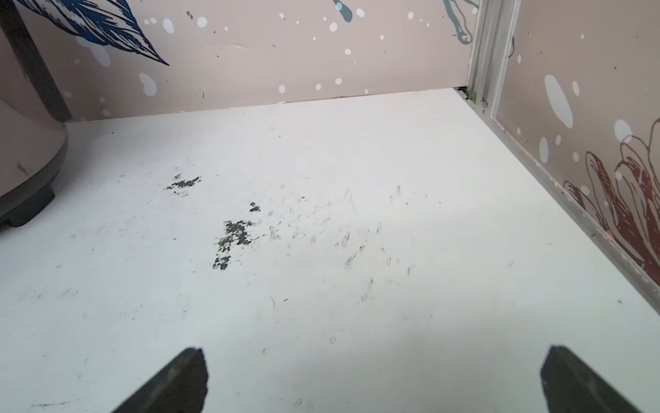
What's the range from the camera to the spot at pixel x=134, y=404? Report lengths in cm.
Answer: 8.2 centimeters
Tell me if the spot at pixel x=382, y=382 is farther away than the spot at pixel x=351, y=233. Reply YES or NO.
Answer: NO
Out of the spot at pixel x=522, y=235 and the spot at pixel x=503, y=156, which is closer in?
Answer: The spot at pixel x=522, y=235
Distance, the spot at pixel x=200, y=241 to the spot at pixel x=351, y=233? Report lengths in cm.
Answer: 12.0 centimeters
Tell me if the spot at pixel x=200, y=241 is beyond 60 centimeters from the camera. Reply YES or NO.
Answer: NO
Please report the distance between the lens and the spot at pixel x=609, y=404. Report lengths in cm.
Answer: 6.9 centimeters
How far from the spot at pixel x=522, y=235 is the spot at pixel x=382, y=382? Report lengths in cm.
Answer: 15.7 centimeters
